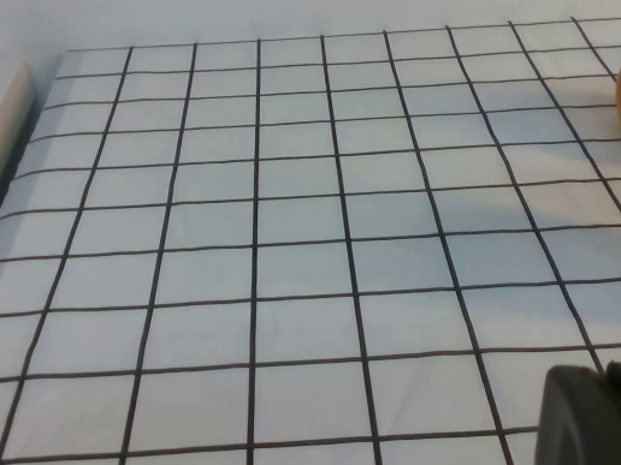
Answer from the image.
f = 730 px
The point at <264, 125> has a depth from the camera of 45.9cm.
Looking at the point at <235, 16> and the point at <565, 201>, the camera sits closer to the point at <565, 201>.
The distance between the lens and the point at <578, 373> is 10.8cm.
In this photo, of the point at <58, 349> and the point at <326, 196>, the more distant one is the point at <326, 196>.
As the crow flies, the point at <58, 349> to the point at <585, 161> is 29.8cm.
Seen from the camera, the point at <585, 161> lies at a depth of 41.8cm.
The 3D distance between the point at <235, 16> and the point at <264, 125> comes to 12.7cm.
